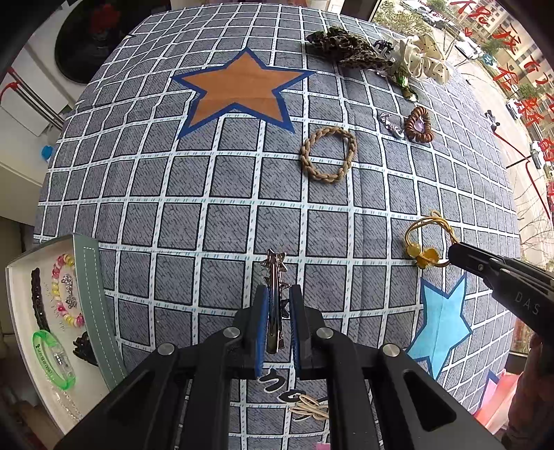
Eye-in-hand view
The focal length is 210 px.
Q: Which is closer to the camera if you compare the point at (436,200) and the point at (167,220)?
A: point at (167,220)
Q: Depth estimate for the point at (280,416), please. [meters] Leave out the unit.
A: 0.142
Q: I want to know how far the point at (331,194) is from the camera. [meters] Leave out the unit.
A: 0.175
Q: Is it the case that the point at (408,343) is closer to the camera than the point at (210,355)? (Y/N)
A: N
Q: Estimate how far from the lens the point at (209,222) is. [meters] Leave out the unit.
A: 0.163
